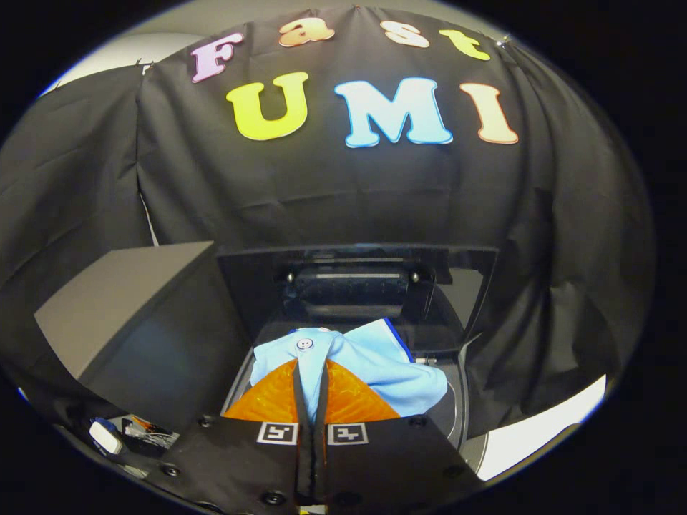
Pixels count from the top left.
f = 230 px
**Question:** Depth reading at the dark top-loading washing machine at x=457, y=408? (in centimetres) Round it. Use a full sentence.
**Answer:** The depth at the dark top-loading washing machine at x=457, y=408 is 24 cm.

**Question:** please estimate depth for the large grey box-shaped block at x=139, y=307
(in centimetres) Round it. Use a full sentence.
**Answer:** From the lens, the large grey box-shaped block at x=139, y=307 is about 18 cm away.

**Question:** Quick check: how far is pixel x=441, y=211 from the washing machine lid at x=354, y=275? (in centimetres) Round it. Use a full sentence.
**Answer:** The washing machine lid at x=354, y=275 lies at a distance from pixel x=441, y=211 of about 60 cm.

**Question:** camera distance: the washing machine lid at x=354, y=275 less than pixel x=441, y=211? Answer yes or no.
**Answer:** Yes.

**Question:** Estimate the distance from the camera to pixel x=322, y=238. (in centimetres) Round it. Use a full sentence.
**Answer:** Pixel x=322, y=238 is at a depth of 85 cm.

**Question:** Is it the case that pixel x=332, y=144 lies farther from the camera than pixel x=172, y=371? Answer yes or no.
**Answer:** Yes.

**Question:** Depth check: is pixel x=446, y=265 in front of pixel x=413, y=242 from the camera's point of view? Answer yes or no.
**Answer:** Yes.

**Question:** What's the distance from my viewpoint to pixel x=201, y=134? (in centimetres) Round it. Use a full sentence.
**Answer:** The depth at pixel x=201, y=134 is 66 cm.

